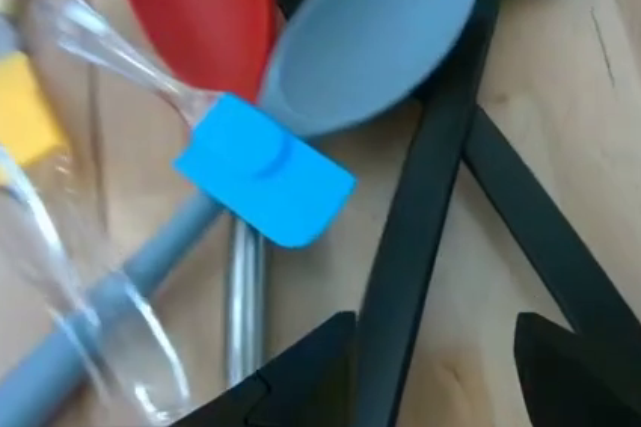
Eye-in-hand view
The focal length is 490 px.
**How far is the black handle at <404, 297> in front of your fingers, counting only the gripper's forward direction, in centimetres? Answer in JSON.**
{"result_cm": 4.8}

